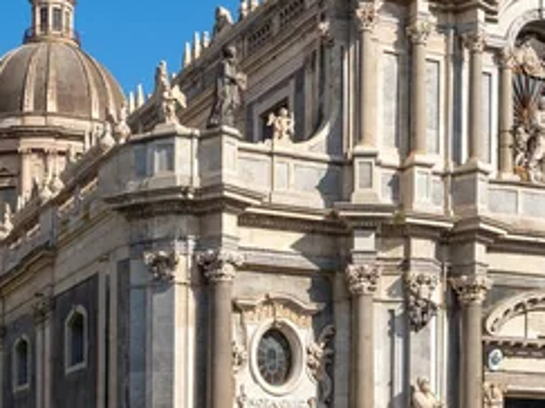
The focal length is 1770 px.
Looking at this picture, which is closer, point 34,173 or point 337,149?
point 337,149

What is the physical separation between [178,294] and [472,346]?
21.8 ft

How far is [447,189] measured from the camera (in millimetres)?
37903

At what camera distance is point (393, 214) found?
36.7m

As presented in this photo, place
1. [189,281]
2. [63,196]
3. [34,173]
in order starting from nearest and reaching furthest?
[189,281] → [63,196] → [34,173]

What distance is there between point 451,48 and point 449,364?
683 centimetres

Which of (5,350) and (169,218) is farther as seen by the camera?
(5,350)

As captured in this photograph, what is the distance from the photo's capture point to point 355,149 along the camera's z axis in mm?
36917

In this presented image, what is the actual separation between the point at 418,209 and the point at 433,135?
1.97m

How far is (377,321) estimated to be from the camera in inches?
1448

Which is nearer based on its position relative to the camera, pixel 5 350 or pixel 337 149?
pixel 337 149

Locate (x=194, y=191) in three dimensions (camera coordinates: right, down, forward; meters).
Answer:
(-1.54, -0.24, 34.82)

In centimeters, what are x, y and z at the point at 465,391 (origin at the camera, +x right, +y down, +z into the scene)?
(405, 393, 3708)

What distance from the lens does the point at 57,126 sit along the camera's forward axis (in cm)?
7884

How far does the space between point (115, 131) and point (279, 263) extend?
8.60 m

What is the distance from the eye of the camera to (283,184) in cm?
3657

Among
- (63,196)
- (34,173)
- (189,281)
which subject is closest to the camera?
(189,281)

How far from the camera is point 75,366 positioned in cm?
3987

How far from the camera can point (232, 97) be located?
119 ft

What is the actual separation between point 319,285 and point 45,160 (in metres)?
42.9

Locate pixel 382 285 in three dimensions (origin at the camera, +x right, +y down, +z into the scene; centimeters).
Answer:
(229, 171, 3690)

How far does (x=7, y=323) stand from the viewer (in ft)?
156

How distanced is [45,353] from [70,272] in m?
2.54
